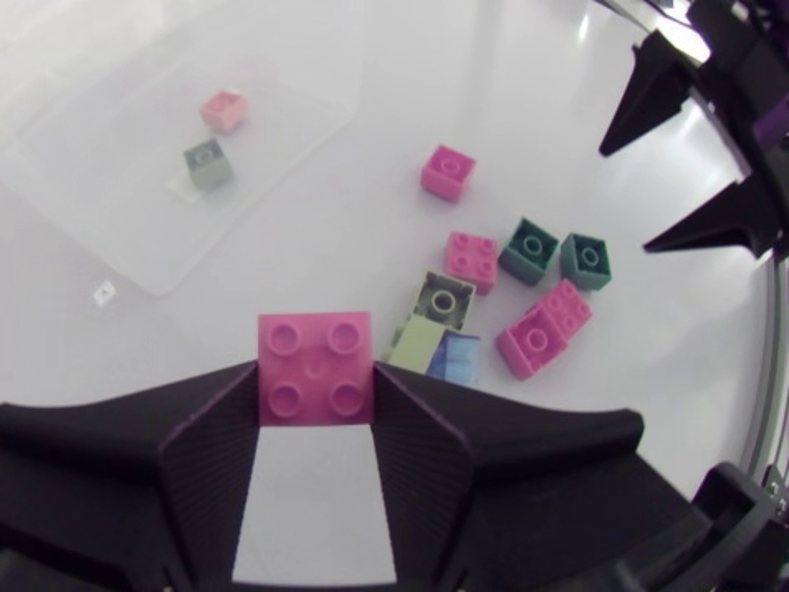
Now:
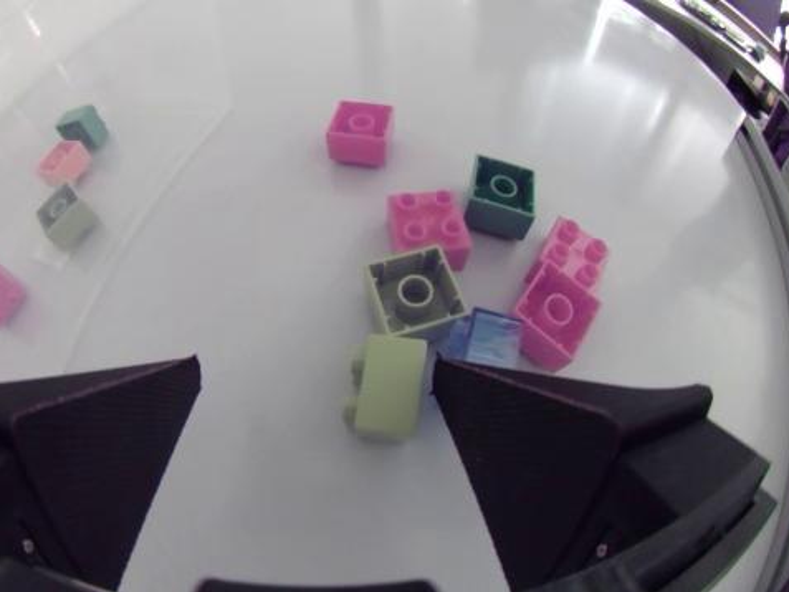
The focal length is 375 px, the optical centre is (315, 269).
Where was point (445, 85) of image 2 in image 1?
[524, 148]
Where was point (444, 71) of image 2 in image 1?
[527, 135]
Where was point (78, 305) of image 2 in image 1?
[206, 235]
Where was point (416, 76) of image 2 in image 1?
[503, 133]
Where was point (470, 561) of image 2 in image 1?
hidden
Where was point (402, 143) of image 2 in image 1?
[476, 188]
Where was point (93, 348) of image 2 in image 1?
[213, 270]
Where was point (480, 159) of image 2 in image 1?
[523, 221]
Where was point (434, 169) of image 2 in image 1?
[492, 216]
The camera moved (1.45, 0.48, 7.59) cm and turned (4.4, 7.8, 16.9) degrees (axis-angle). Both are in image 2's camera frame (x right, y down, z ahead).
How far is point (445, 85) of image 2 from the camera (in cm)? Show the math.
In image 1: (524, 148)
Lens distortion: too large to triangulate
Depth by eye ≈ 23.3 cm
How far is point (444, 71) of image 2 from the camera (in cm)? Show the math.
In image 1: (527, 135)
Lens distortion: too large to triangulate
Depth by eye ≈ 24.3 cm
